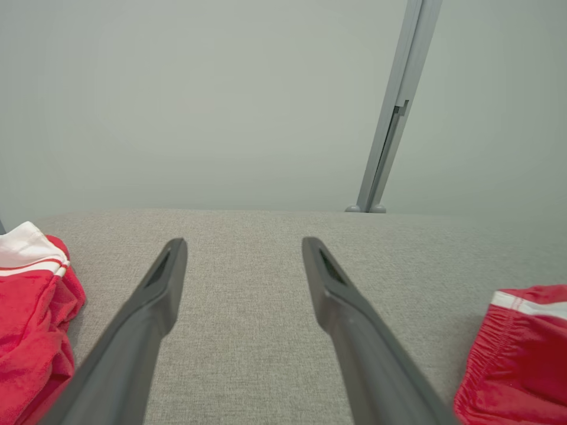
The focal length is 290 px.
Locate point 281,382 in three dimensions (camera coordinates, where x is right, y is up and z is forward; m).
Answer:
(-0.001, -0.121, 0.200)

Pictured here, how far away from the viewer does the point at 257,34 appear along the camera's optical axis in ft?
1.87

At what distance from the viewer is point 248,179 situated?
0.71 metres

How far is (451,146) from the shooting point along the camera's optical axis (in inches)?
29.33

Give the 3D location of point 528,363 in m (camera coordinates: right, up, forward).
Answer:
(0.166, -0.103, 0.202)

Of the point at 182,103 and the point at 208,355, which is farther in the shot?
the point at 182,103

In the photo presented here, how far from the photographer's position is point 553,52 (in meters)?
0.66

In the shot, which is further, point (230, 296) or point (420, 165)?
point (420, 165)

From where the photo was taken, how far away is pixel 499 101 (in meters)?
0.70

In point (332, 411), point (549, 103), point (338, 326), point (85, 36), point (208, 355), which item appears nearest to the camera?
point (338, 326)

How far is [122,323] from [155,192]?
2.254ft

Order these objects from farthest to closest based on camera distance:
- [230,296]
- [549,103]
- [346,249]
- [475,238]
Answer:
[549,103]
[475,238]
[346,249]
[230,296]

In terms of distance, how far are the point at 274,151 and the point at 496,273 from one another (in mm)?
478

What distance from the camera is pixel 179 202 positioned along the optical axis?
70.6cm

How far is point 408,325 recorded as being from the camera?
0.26 metres

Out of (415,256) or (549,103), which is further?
(549,103)

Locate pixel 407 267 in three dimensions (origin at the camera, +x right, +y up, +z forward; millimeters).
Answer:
(138, -62, 336)

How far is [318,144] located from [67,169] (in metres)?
0.59

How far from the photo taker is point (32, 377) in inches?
5.39

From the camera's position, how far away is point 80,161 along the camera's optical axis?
2.051 ft

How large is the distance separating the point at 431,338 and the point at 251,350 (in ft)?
0.50

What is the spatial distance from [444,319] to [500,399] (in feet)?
0.27

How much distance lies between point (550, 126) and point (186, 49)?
86.1 cm
